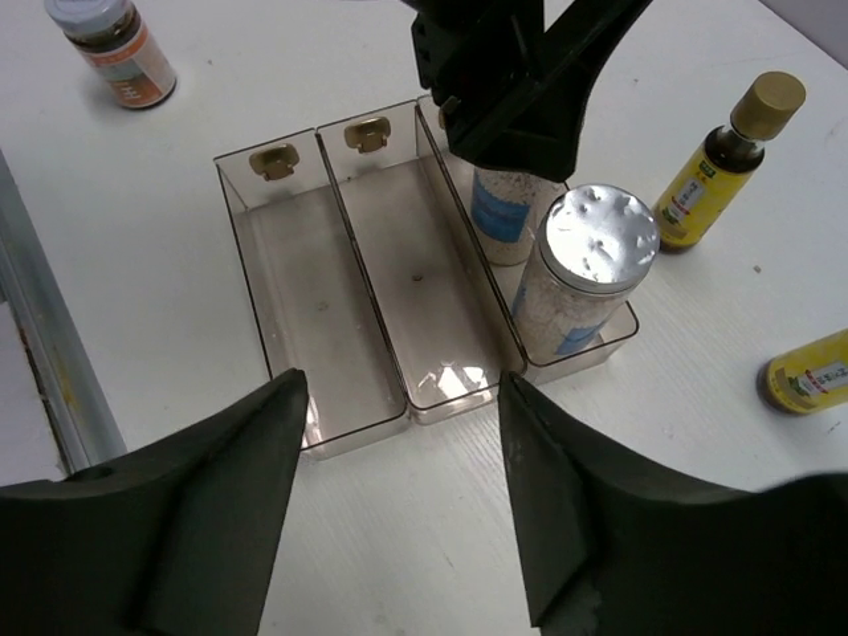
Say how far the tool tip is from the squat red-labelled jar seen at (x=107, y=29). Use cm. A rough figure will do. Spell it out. Forty-four centimetres
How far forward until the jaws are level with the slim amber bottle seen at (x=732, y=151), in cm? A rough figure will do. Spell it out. Twenty centimetres
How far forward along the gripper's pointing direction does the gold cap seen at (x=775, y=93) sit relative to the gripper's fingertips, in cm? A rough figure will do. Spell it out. Twenty centimetres
